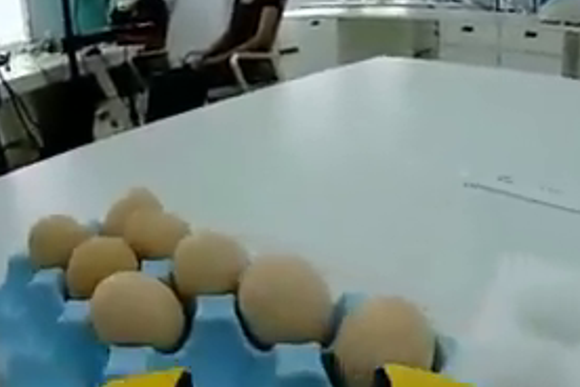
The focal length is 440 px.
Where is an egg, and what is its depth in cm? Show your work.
Pixel: (255, 299)
Edges: (238, 300), (335, 300)
Span in the image = 335 − 238 = 97 px
Real span ≈ 4.2 cm
Depth = focal length × real span ÷ span in the image = 440 × 4.2 ÷ 97 = 19.1 cm
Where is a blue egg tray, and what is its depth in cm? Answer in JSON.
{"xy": [55, 348], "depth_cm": 17.8}
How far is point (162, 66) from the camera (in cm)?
256.7
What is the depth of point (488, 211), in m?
0.329
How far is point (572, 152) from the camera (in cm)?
42.2
